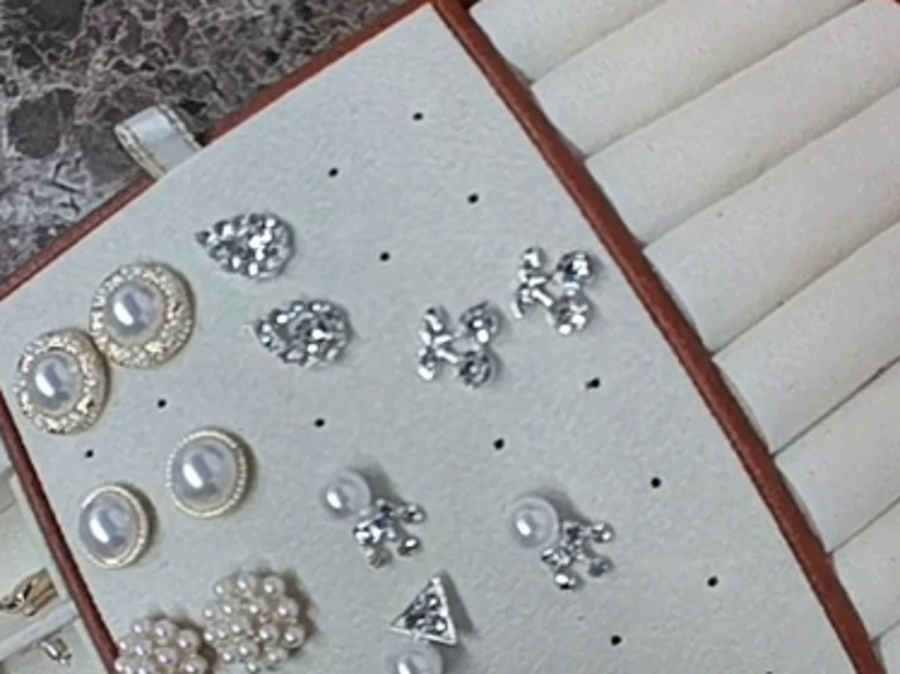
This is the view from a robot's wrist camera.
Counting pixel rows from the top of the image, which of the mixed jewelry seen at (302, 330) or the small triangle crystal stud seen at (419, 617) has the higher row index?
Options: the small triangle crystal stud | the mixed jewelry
the small triangle crystal stud
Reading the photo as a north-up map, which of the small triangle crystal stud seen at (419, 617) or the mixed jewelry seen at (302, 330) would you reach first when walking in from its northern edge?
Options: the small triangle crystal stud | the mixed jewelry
the mixed jewelry
